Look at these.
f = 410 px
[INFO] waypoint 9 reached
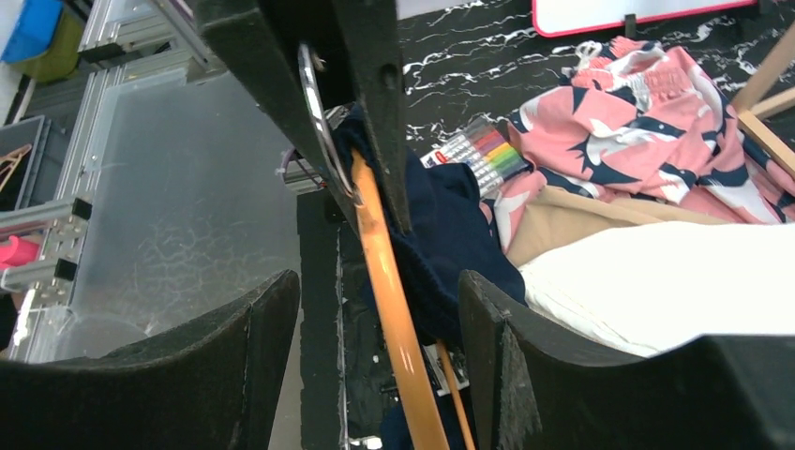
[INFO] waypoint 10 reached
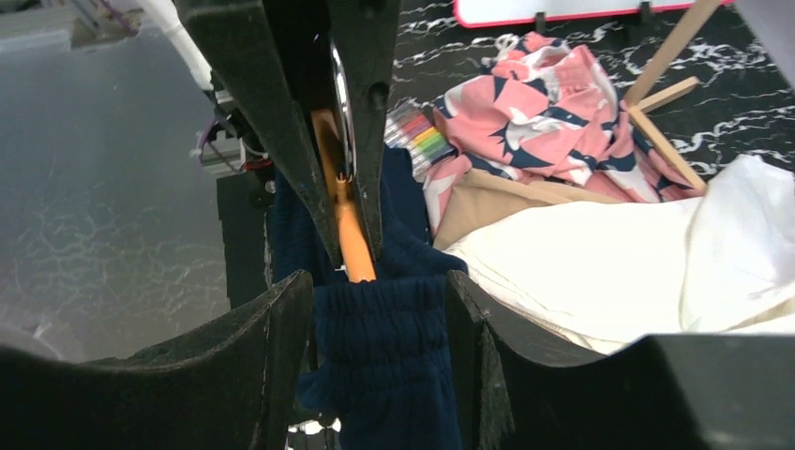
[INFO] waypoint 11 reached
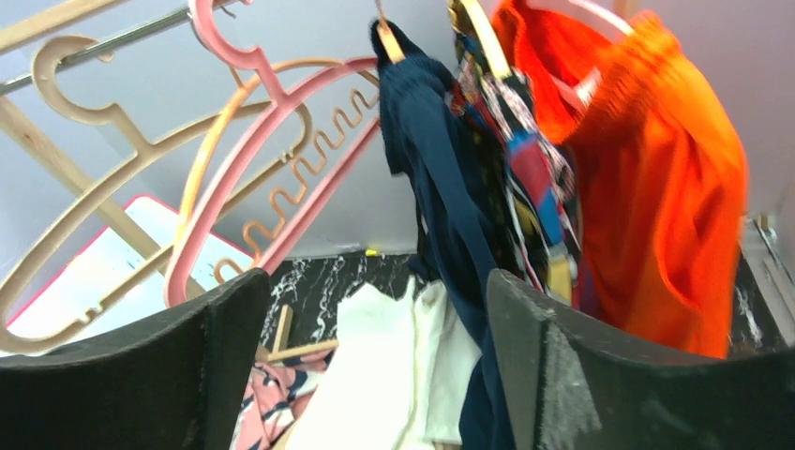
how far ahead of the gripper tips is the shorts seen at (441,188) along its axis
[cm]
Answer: 12.4
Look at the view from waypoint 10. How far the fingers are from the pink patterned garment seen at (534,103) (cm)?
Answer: 44.2
